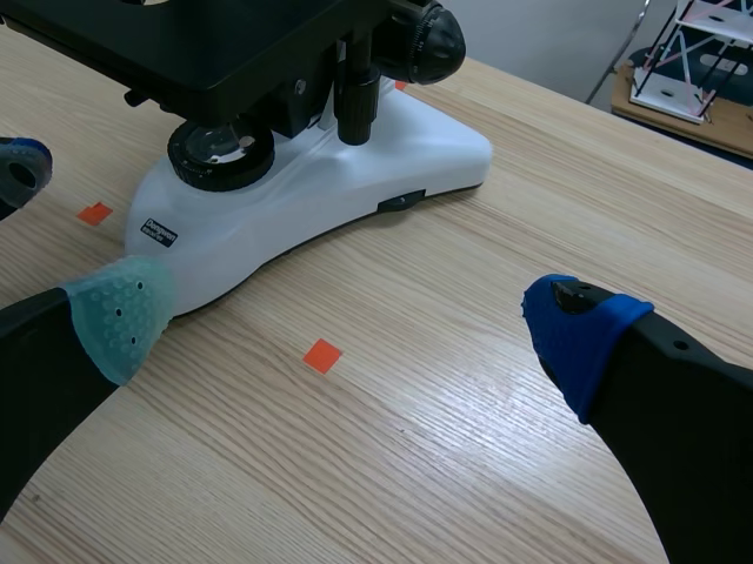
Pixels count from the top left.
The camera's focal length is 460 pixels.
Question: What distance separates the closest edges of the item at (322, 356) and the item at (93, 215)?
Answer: 19.7 cm

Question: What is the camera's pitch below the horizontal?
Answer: 57°

